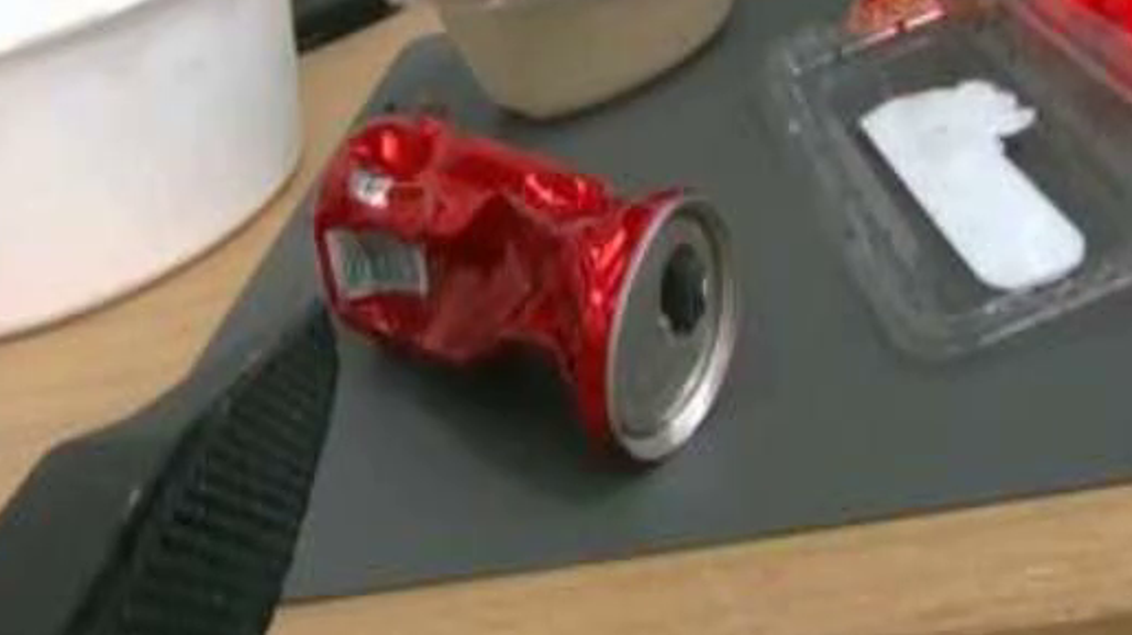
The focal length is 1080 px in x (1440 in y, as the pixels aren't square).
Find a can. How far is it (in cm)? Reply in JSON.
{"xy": [528, 269], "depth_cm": 27.8}
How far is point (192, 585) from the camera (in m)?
0.09
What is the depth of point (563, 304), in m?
0.26
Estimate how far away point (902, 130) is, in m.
0.40
